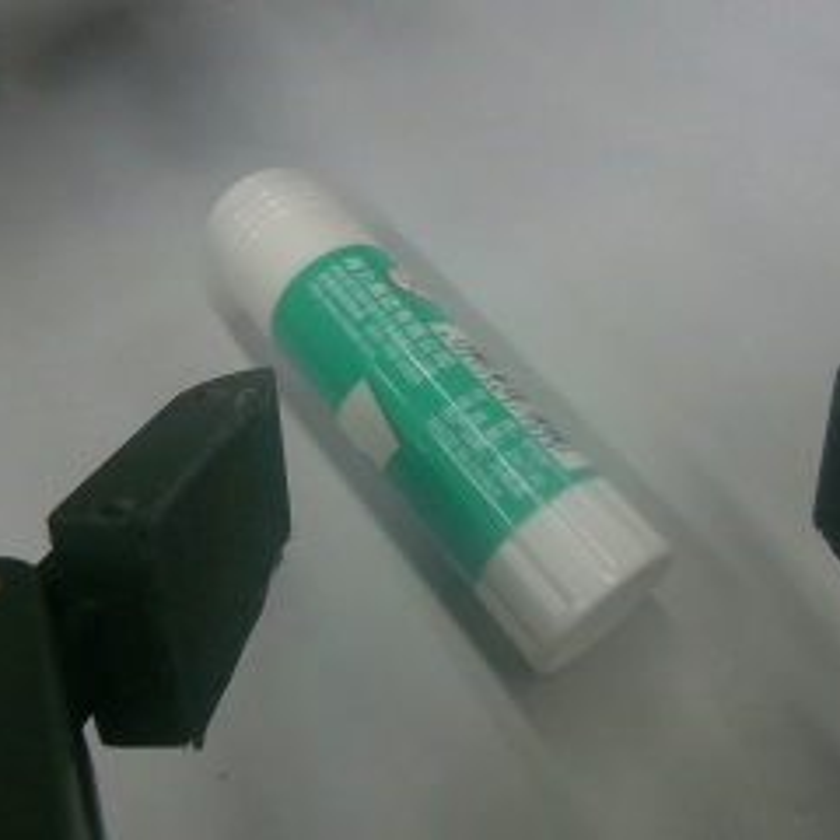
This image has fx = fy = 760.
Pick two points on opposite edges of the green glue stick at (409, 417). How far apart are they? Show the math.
Real size ≈ 2.3 cm
Opposite edges: (365, 453), (485, 356)
Size in pixels = √((485 - 365)² + (453 - 356)²) = 154 px
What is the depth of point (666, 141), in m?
0.162
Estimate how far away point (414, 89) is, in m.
0.177
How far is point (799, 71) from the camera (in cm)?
16.9
